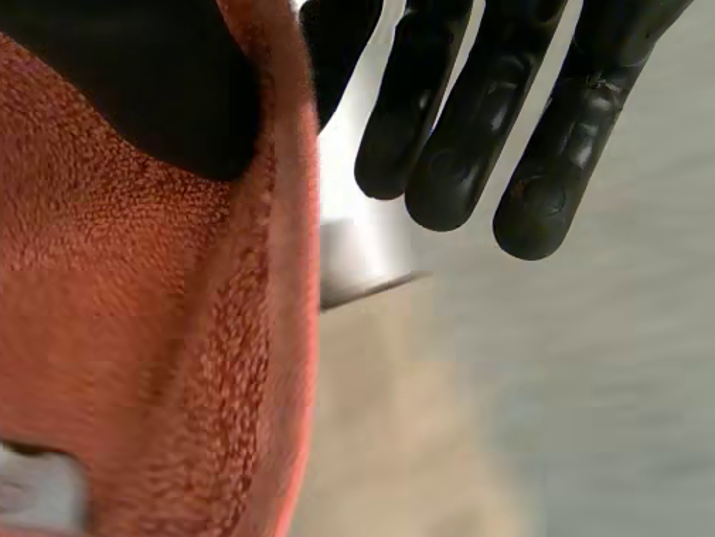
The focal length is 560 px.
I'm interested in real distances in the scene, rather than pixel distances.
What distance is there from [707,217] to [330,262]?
359 millimetres

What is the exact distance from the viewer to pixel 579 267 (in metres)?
0.585

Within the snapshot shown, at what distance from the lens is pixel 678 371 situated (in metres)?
0.565

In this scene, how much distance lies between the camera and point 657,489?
23.89 inches

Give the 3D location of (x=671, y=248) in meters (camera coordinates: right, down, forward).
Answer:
(0.307, -0.019, 0.539)

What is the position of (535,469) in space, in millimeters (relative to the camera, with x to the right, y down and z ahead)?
(212, 239, 670)

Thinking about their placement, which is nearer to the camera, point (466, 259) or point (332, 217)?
point (332, 217)

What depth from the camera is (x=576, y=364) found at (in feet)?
2.014

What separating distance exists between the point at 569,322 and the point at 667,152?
0.654 feet

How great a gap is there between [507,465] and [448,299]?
21.6 cm

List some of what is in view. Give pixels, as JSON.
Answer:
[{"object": "towel", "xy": [82, 362]}]

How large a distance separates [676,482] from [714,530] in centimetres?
6.0

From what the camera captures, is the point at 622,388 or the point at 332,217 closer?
the point at 332,217

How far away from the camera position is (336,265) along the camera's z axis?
0.458 meters

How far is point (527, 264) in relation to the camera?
0.609 metres

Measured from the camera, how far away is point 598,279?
0.579m

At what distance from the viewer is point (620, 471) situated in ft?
2.036
